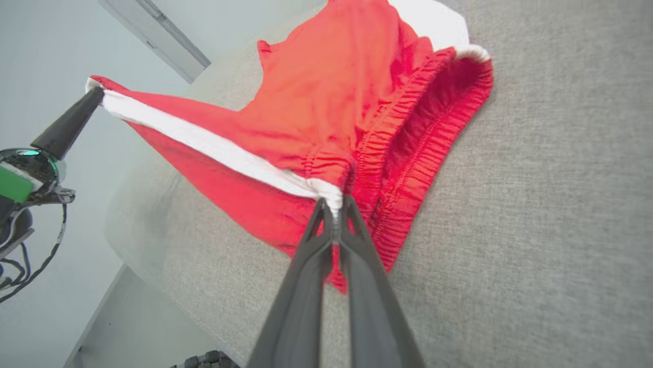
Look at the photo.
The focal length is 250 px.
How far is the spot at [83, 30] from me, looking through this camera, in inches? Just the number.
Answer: 30.0
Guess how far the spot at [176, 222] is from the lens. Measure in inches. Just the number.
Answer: 11.6
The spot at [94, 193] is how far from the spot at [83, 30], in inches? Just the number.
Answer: 21.5
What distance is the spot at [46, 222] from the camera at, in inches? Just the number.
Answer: 31.0
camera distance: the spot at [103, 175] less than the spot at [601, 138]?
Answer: Nope
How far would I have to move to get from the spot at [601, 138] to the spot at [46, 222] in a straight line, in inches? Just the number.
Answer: 49.9
